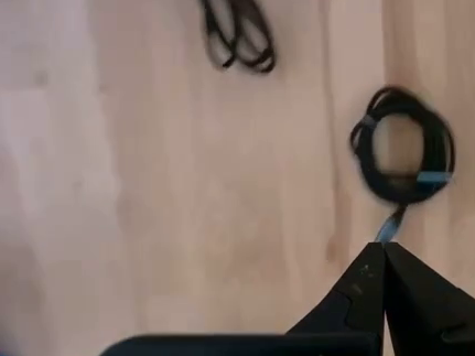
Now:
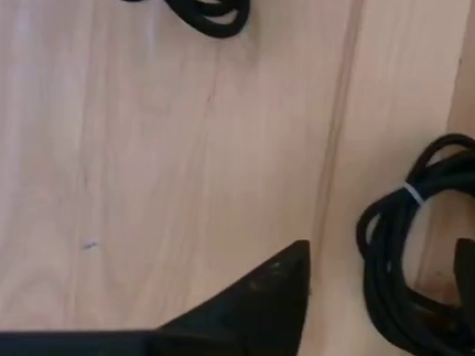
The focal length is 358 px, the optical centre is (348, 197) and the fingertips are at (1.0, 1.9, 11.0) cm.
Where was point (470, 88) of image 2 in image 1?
[392, 53]
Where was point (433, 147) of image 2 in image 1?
[377, 94]
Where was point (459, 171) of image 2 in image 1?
[388, 104]
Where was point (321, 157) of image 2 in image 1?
[325, 115]
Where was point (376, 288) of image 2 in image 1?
[367, 170]
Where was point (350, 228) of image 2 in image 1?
[348, 144]
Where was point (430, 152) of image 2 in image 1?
[376, 96]
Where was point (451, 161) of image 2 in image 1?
[383, 100]
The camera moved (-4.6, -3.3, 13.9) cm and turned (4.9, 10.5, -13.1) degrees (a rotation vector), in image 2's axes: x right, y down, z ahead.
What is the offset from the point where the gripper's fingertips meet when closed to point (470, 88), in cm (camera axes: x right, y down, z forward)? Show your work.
Match in image 1: (392, 53)
Lens distortion: small
With the camera's turn undone = (392, 53) rotated by (-4.9, -10.5, 13.1) degrees = (353, 95)
Disparity in x = 353 - 470 = -117 px
Pixels from centre = 353 - 348 = 5 px
Depth = (focal length * move right - pixels from centre * move ahead) / disparity = (358 * (-4.6) - 5 * 13.9) / (-117) = (-1646.8 - 69.5) / (-117) = -1716.3 / (-117) = 14.7 cm
Right of the camera = (x - centre x) * depth / focal length = (470 - 348) * 14.7 / 358 = 5.0 cm
Down from the camera = (y - centre y) * depth / focal length = (88 - 197) * 14.7 / 358 = -4.5 cm
Offset = (right, down, depth) - fingertips = (5.0, -4.5, 14.7) - (1.0, 1.9, 11.0) = (4.0, -6.4, 3.7) cm
Would the fingertips close on that exact spot? no
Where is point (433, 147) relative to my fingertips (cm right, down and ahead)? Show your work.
Match in image 1: (377, 94)
Lens distortion: small
With the camera's turn undone = (377, 94) rotated by (-4.9, -10.5, 13.1) degrees = (330, 128)
Disparity in x = 330 - 433 = -103 px
Pixels from centre = 330 - 348 = -18 px
Depth = (focal length * move right - pixels from centre * move ahead) / disparity = (358 * (-4.6) - (-18) * 13.9) / (-103) = (-1646.8 - (-250.2)) / (-103) = -1396.6 / (-103) = 13.6 cm
Right of the camera = (x - centre x) * depth / focal length = (433 - 348) * 13.6 / 358 = 3.2 cm
Down from the camera = (y - centre y) * depth / focal length = (147 - 197) * 13.6 / 358 = -1.9 cm
Offset = (right, down, depth) - fingertips = (3.2, -1.9, 13.6) - (1.0, 1.9, 11.0) = (2.2, -3.8, 2.6) cm
Would the fingertips close on that exact spot? no
